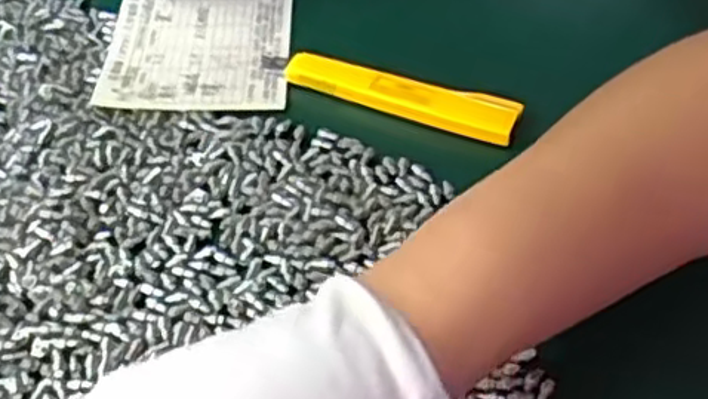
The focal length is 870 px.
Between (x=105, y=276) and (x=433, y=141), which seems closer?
(x=105, y=276)

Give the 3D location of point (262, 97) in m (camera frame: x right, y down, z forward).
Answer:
(-0.043, -0.048, 0.411)

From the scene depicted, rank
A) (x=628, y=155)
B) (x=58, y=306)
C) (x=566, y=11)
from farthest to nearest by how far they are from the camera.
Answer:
(x=566, y=11)
(x=58, y=306)
(x=628, y=155)

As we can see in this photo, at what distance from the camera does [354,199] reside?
366mm

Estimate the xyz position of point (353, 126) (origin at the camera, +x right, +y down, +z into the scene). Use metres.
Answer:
(0.000, -0.035, 0.416)

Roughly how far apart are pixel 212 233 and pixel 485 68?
250mm

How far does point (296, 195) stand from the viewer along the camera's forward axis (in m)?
0.370

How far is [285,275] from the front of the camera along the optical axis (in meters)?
0.345

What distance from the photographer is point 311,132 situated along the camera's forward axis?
39.3 centimetres

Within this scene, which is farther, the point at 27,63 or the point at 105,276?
the point at 27,63

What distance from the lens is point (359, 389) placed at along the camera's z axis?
0.197 m

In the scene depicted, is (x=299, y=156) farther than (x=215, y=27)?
No

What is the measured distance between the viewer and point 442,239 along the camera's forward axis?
23.4cm

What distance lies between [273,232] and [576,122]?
0.133 m

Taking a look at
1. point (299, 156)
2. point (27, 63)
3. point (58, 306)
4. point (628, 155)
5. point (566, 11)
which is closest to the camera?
point (628, 155)

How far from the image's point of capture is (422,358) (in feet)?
0.672

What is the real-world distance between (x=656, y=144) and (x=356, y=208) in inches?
4.99

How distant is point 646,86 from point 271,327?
16.7cm

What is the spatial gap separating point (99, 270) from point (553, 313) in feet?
0.620

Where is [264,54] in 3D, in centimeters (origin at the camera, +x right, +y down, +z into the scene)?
(-4.5, -7.2, 43.2)

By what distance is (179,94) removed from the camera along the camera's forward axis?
41.5cm

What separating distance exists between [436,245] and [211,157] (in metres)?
0.179

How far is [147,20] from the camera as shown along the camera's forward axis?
1.480 feet
